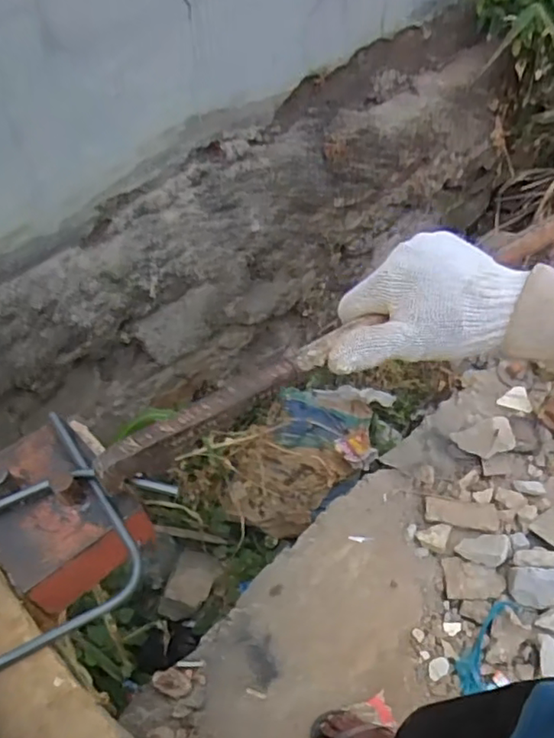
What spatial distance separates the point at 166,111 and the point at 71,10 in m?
0.283

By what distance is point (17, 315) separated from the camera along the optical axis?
4.503 feet

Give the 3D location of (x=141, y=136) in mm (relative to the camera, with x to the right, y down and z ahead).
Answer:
(-288, -476, 1446)

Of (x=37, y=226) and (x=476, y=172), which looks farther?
(x=476, y=172)

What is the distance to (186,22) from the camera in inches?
55.48

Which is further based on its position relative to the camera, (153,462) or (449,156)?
(449,156)

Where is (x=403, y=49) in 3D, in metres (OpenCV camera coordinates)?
(0.359, -0.868, 1.938)

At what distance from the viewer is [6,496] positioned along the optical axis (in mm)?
388

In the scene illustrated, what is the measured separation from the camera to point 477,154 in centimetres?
230.6

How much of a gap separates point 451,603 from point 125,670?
0.784 metres

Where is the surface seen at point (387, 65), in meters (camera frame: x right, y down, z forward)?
(0.313, -0.820, 1.920)

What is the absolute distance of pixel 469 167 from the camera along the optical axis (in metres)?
2.333

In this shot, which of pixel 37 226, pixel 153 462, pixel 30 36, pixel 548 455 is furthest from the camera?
pixel 548 455

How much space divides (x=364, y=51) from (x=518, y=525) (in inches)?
51.58

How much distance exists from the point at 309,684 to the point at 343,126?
1471 mm

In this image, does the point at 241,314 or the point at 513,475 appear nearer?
the point at 513,475

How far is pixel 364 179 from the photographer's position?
6.383 feet

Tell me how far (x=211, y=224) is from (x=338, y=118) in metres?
0.499

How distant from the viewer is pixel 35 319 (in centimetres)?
139.7

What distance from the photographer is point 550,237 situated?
1.795 feet

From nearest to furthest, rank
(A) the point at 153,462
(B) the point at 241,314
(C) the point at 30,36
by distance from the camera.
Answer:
(A) the point at 153,462 < (C) the point at 30,36 < (B) the point at 241,314

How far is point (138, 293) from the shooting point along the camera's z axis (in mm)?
1548

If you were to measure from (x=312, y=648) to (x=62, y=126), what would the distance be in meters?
1.178
